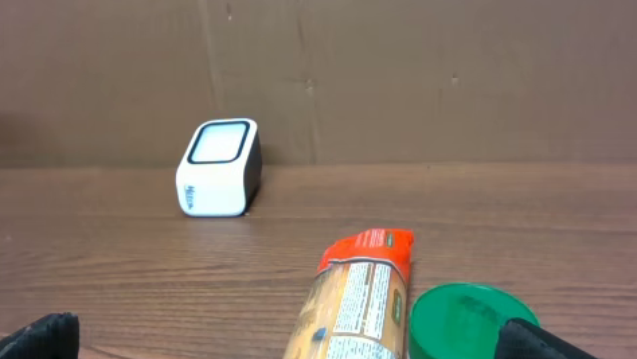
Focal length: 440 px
1. How much do the fingers need to go left or right to get in line with the green lid at pixel 461,312?
a. 93 mm right
b. 93 mm left
a. 93 mm right
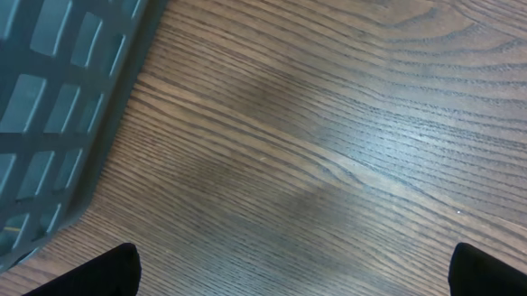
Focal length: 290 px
2. How much do the fingers need to go left or right to get in line with the grey basket at pixel 70,32?
a. 100 mm right
b. 100 mm left
b. 100 mm left
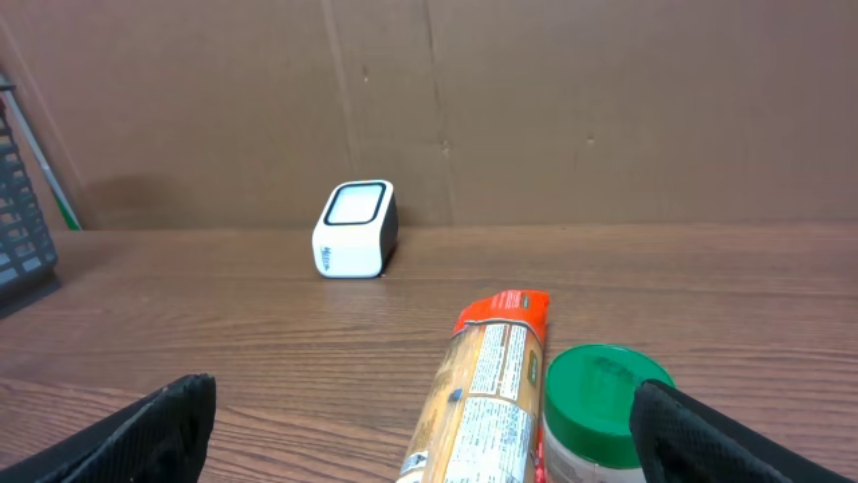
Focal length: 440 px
3. How much do the fingers need to go left or right to get in line with the green lid at pixel 597,373?
a. 93 mm right
b. 93 mm left
a. 93 mm right
